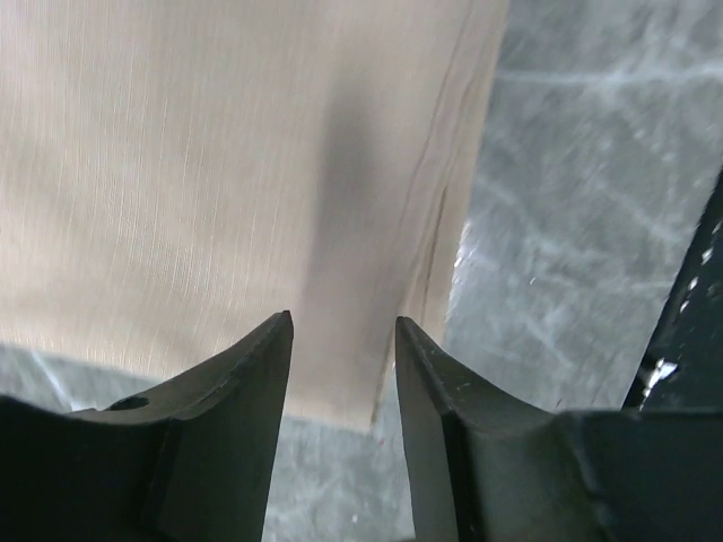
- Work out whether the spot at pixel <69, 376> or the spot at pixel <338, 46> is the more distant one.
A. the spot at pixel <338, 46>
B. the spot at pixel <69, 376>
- B. the spot at pixel <69, 376>
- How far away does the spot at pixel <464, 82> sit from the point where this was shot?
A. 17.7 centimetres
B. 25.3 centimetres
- A. 17.7 centimetres
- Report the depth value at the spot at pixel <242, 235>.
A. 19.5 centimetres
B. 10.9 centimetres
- A. 19.5 centimetres
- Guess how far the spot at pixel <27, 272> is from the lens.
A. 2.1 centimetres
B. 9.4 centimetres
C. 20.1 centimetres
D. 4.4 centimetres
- C. 20.1 centimetres
